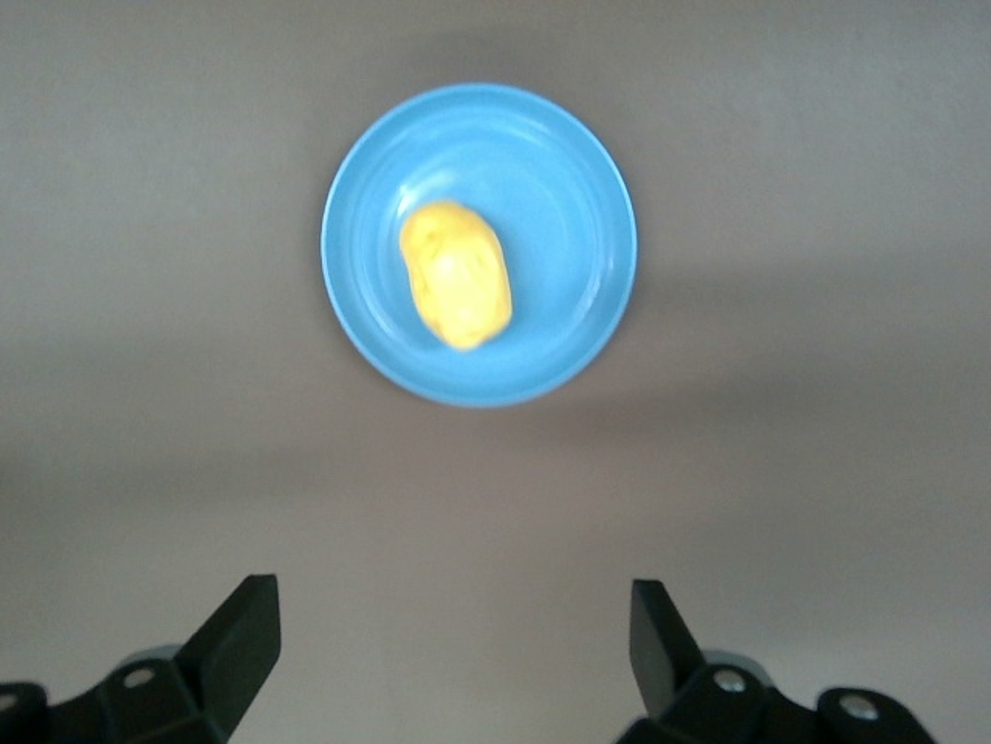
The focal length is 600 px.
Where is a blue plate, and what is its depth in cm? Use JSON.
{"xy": [493, 148], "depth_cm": 37.7}
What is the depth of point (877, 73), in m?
0.382
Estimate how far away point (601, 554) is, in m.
0.456
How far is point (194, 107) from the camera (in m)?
0.370
